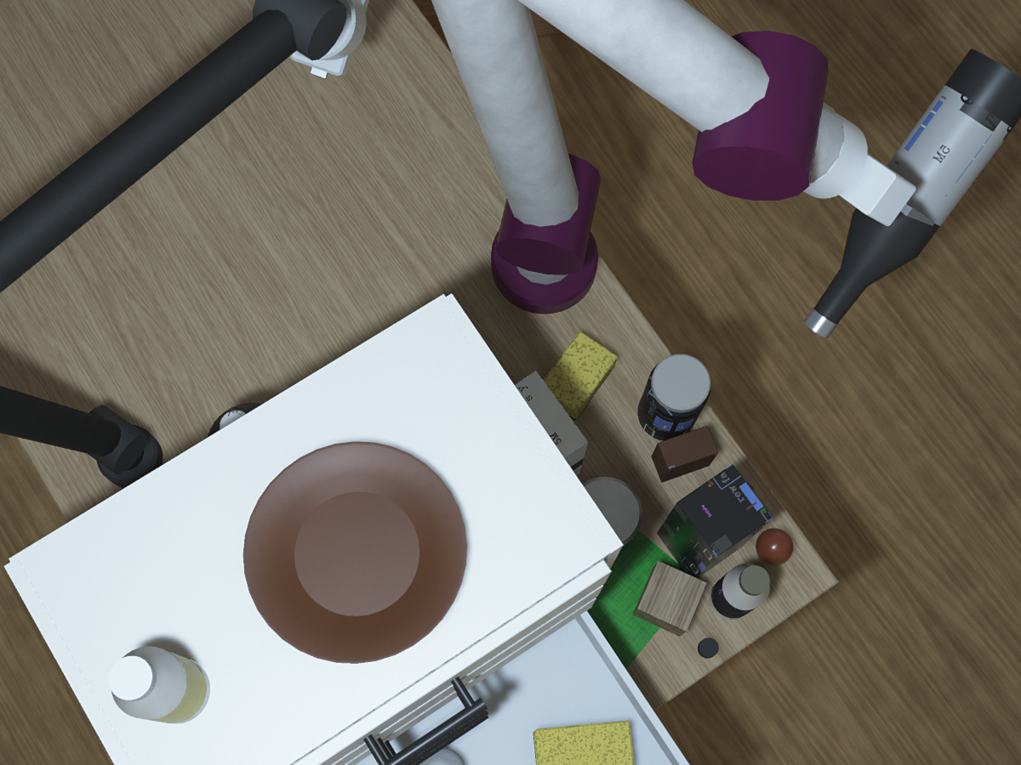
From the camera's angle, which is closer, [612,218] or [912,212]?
[912,212]

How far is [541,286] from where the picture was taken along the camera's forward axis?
1.64 metres

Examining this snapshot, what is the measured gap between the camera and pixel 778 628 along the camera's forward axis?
8.112 feet

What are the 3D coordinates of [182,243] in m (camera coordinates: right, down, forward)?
(-0.405, -0.172, 1.692)

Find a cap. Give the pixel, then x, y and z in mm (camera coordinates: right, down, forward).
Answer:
[708, 648], at (223, 300, 1545)

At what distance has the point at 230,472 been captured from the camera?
1141 millimetres

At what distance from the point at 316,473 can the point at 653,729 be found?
49.7cm

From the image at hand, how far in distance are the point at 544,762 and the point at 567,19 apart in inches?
29.43

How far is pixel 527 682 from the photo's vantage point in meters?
1.45

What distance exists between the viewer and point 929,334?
2.63 meters

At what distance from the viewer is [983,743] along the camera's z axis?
242.0 cm

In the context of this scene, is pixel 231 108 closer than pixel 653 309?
Yes

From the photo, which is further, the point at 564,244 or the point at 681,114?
the point at 564,244

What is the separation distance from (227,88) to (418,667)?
1.619ft

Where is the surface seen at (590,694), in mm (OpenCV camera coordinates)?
(85, 329, 1442)

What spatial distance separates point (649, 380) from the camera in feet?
4.99

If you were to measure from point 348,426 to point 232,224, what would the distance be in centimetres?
62.9

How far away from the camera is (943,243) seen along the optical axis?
2.68m

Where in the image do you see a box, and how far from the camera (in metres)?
(713, 522), 1.409 metres
